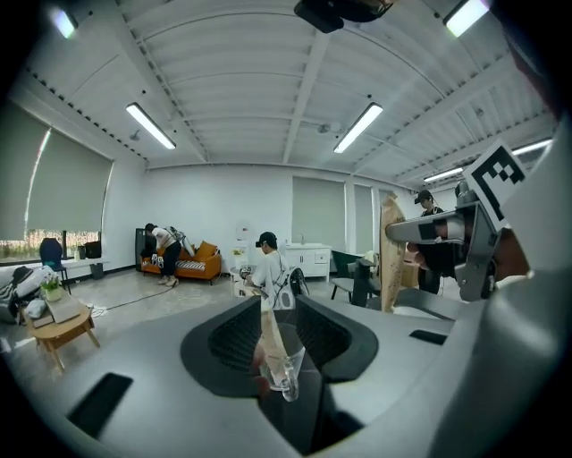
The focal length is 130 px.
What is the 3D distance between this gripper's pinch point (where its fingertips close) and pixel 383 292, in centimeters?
18.0

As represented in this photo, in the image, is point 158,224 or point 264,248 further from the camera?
point 158,224

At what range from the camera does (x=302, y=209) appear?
319.1cm

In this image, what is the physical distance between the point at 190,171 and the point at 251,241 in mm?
2268

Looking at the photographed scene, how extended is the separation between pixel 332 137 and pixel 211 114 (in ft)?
6.893

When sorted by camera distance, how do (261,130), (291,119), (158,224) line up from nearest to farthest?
(291,119) → (261,130) → (158,224)

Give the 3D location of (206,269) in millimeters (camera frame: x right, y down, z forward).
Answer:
(-1383, 724, 2169)

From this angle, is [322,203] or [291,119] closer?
[291,119]

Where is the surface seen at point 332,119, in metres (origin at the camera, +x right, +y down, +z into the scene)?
(0.765, -1.730, 1.706)

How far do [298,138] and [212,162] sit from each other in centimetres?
195.8

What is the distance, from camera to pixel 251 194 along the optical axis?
116.07 inches

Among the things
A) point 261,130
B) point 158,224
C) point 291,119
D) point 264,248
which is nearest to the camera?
point 264,248

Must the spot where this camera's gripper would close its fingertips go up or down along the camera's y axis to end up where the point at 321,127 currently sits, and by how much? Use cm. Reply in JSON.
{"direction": "up", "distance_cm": 145.2}

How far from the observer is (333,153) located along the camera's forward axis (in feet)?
8.702

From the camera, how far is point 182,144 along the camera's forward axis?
2.124 metres

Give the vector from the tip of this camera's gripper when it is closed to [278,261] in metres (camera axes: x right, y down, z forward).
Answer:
(-0.054, 0.244, 1.103)

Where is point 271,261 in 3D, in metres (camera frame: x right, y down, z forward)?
(-0.109, 0.292, 1.189)

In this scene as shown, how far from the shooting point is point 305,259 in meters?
2.610

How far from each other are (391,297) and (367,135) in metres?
2.558

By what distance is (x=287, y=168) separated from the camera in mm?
3092

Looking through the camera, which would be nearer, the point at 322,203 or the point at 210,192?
the point at 210,192

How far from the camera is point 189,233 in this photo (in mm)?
2716

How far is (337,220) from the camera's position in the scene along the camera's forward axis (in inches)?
132.05

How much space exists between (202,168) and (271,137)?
1.813m

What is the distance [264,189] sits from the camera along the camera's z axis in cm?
299.5

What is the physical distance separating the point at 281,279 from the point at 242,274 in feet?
1.791

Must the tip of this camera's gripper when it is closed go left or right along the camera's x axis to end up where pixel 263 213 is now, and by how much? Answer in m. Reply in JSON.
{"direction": "left", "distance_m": 0.459}
